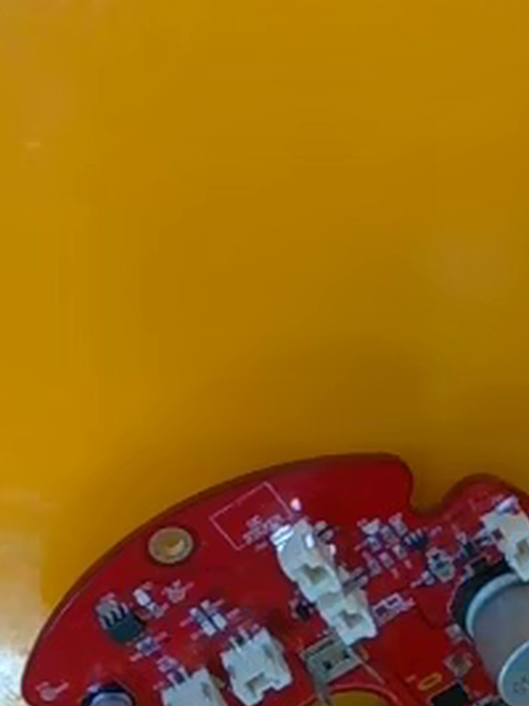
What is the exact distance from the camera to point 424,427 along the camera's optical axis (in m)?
0.158

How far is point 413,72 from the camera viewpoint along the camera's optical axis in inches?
5.56

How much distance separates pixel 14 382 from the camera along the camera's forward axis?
14.9cm

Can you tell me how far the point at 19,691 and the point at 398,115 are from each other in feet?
0.348

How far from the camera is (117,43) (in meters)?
0.136

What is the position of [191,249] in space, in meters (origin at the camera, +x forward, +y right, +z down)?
(0.145, -0.010, -0.013)

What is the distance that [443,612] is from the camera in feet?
0.514

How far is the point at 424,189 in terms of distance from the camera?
14.6 centimetres

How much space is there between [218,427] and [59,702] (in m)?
0.050

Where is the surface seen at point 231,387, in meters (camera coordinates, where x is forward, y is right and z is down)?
(0.152, -0.005, 0.005)

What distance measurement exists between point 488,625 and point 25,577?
0.071m

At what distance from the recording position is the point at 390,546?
15.0 centimetres

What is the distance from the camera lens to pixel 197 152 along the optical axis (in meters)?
0.142

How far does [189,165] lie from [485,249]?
43 mm

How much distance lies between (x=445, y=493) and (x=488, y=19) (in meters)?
0.068

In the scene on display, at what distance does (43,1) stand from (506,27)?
0.191 ft

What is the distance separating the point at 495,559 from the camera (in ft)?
0.505

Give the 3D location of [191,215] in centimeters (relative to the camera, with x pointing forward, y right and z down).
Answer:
(14.4, -1.0, -1.8)
